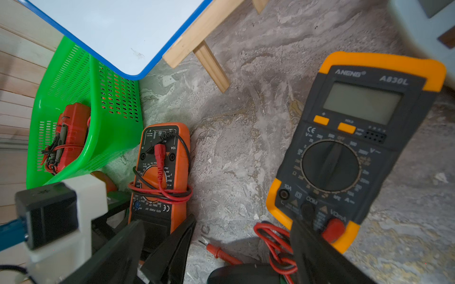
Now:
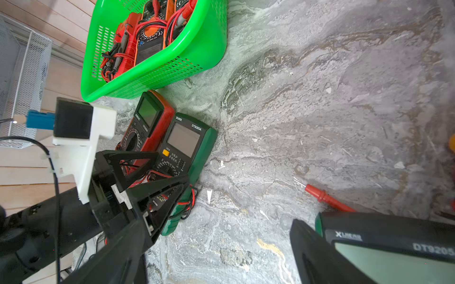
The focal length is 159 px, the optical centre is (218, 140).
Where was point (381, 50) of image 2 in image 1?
[231, 128]
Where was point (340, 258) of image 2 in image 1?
on the gripper
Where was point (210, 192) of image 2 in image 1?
hidden
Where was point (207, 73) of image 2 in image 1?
[135, 150]
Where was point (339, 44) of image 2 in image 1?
[209, 124]
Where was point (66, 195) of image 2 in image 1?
moved
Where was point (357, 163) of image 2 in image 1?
[234, 219]
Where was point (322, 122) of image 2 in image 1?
[210, 187]
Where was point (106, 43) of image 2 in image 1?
[49, 135]
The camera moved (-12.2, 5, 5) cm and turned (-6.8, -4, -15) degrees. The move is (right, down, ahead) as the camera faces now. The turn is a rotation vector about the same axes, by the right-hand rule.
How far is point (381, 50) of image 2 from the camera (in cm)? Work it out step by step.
Match in image 1: (231, 128)
Lens distortion: small, but non-square pixels can throw off triangulation
Depth by eye: about 15.5 cm
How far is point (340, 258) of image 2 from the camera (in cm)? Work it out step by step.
Match in image 1: it moves with the camera, so can't triangulate
Depth by eye: about 6.7 cm
